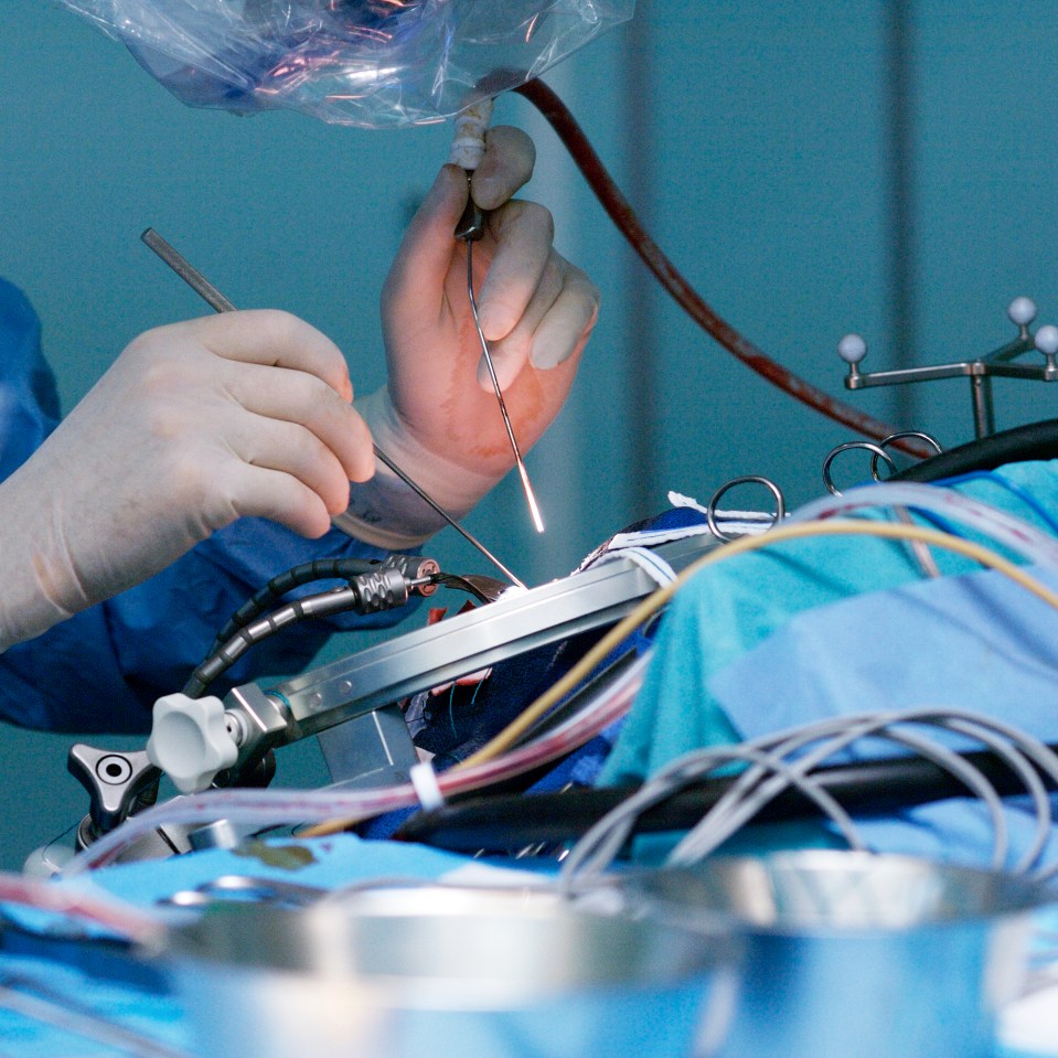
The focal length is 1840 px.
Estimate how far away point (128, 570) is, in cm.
76.2
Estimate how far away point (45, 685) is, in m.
0.982
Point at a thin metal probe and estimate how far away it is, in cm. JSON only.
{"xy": [230, 307], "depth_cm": 76.9}
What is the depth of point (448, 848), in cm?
52.7
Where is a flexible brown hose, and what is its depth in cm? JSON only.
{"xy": [683, 285], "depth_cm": 94.8}
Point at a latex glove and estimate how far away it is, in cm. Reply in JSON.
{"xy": [451, 357], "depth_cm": 87.5}
